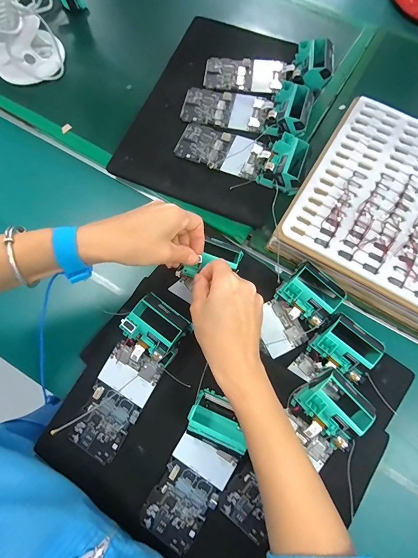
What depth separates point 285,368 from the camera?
38.0cm

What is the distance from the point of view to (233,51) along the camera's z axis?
50.8 cm

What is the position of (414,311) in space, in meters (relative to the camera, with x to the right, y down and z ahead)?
(0.236, 0.038, 0.344)

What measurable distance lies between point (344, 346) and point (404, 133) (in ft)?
0.967

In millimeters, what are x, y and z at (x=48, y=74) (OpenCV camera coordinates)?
(-282, -358, 527)

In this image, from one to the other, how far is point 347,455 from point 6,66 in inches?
30.23

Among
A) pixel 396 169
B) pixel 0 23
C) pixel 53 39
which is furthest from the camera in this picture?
pixel 53 39

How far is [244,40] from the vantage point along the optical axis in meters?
0.507

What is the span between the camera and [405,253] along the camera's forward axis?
0.349 meters

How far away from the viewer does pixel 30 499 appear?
9.94 inches

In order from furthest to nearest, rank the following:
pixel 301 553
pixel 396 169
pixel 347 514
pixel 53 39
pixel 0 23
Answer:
pixel 53 39
pixel 0 23
pixel 396 169
pixel 347 514
pixel 301 553

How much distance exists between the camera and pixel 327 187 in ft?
1.235

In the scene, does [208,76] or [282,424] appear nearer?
[282,424]

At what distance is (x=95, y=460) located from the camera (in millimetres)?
356

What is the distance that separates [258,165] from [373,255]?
203mm

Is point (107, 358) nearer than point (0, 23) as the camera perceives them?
Yes

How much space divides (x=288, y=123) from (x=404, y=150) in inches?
6.16

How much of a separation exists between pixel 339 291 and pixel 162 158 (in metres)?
0.314

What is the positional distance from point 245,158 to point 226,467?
409 millimetres

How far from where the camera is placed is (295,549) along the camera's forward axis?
0.229 m

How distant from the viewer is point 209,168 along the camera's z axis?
0.446 meters

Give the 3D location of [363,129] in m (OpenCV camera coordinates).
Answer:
(0.206, -0.199, 0.401)

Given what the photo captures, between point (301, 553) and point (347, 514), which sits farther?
point (347, 514)
